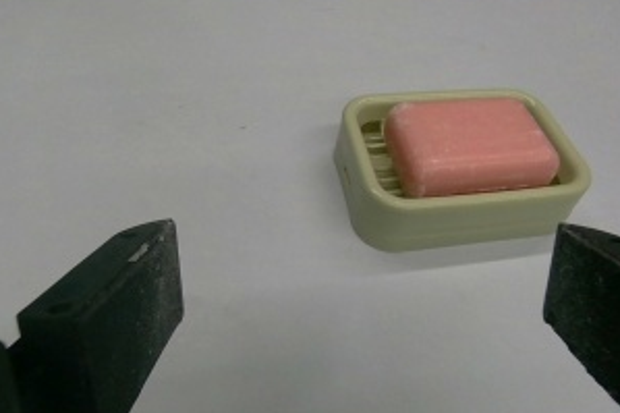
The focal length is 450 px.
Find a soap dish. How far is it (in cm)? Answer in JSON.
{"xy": [401, 223], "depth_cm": 21.3}
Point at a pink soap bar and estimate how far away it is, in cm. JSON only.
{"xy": [469, 146], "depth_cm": 21.7}
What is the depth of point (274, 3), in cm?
37.0
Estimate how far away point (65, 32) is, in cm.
32.2
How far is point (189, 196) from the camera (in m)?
0.24
